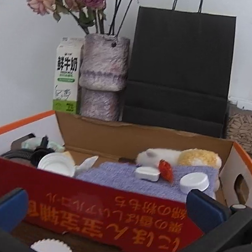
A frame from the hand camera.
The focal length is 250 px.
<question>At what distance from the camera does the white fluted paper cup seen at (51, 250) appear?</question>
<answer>17.9 cm</answer>
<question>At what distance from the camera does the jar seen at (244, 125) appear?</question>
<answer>55.6 cm</answer>
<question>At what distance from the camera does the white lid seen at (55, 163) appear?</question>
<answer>26.6 cm</answer>
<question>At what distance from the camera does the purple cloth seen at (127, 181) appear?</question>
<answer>25.7 cm</answer>
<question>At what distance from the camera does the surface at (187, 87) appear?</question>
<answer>57.8 cm</answer>
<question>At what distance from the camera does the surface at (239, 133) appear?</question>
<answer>56.5 cm</answer>
